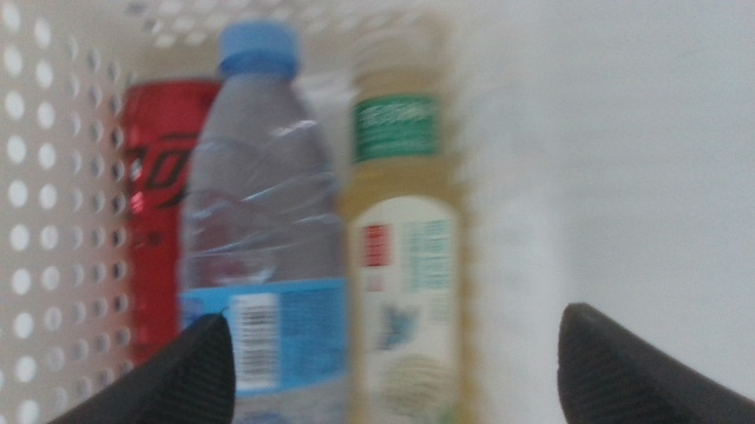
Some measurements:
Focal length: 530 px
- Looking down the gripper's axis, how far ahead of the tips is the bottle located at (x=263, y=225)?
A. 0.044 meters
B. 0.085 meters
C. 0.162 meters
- B
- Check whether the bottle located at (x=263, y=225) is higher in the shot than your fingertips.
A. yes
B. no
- A
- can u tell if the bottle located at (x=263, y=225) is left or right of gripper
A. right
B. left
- B
